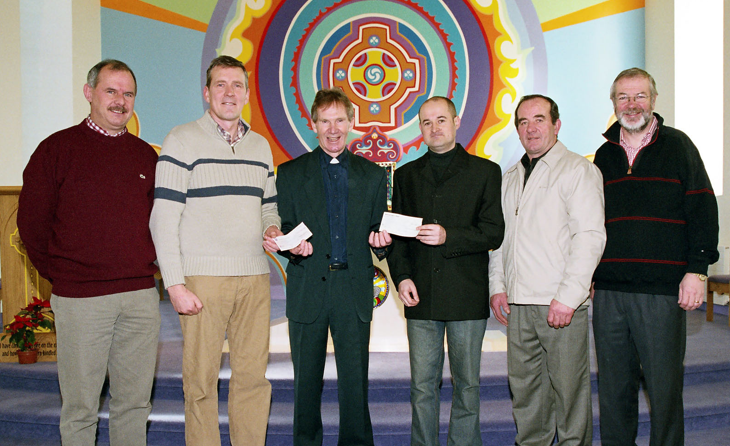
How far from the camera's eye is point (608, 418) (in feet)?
7.61

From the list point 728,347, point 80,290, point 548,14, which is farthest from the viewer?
point 548,14

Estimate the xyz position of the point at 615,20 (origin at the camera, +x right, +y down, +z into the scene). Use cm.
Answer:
(288, -234, 608)

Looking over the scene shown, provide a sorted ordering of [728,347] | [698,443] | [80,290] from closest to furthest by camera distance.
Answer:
[80,290] < [698,443] < [728,347]

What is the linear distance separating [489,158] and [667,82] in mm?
2231

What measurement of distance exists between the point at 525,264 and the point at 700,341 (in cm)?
291

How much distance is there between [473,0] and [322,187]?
4512mm

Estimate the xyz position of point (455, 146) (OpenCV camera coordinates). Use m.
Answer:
(0.42, -0.35, 2.44)

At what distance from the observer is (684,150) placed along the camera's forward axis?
2.26 metres

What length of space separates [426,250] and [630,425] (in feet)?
3.84

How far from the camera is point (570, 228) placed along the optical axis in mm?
2282

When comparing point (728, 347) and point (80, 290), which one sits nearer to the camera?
point (80, 290)

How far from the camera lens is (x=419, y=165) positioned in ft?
8.09

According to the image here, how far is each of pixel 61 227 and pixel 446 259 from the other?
1.60 meters

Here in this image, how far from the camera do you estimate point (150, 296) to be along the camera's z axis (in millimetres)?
2200

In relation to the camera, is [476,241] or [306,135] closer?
[476,241]

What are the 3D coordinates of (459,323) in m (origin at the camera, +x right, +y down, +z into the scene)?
(0.41, 0.44, 2.30)

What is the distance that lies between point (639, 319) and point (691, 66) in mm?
5157

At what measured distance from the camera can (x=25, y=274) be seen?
155 inches

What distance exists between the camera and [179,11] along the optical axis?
588 centimetres

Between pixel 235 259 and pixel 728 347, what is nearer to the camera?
pixel 235 259

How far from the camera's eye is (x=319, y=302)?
2.25m

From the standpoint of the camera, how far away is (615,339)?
90.3 inches
